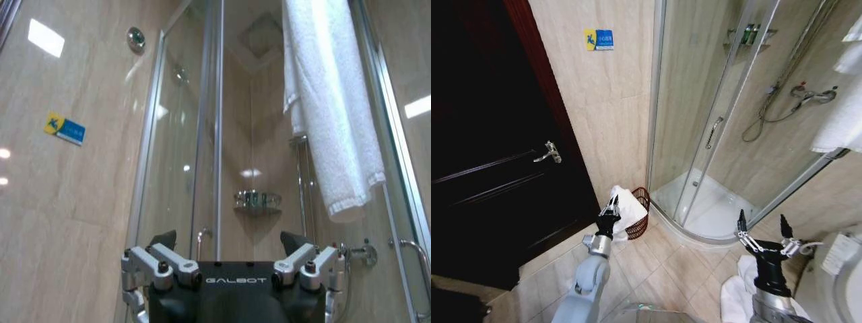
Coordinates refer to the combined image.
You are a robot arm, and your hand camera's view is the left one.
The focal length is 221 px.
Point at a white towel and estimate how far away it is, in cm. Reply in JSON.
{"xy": [330, 101], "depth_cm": 52.0}
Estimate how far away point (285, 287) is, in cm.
11.7
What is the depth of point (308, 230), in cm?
119.8
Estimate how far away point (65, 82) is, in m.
0.83
